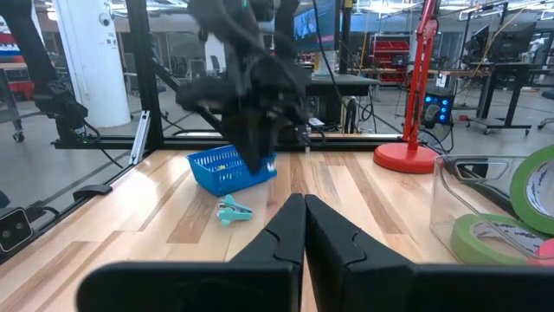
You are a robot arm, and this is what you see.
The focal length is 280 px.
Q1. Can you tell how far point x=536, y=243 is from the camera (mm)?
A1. Depth: 352 mm.

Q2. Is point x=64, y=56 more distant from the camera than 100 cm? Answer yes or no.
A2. Yes

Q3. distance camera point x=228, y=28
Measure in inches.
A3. I'd say 12.4 in.

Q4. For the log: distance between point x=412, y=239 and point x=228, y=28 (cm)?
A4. About 36.6 cm apart.

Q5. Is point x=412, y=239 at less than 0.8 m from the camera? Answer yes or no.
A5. Yes

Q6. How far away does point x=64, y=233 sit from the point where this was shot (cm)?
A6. Close to 40.6 cm.

